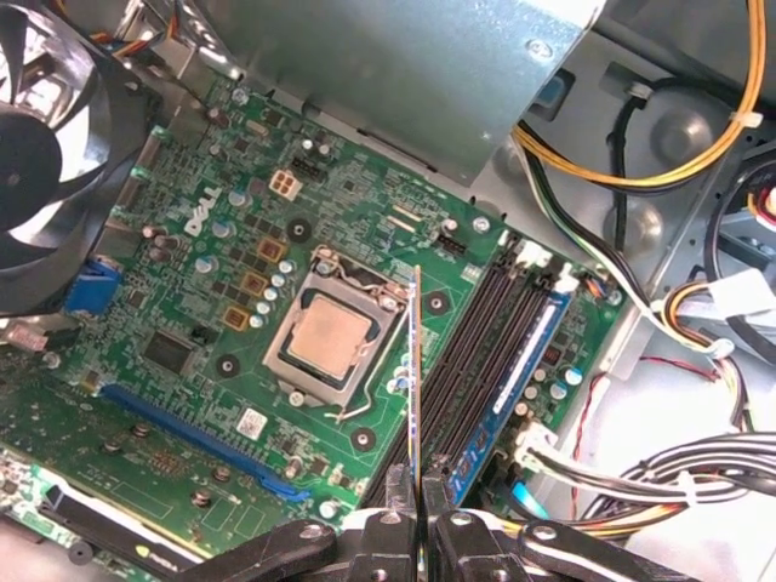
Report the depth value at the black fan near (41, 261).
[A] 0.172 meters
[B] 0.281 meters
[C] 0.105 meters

[A]

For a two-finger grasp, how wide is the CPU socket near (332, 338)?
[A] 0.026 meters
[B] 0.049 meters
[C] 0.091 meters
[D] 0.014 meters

[B]

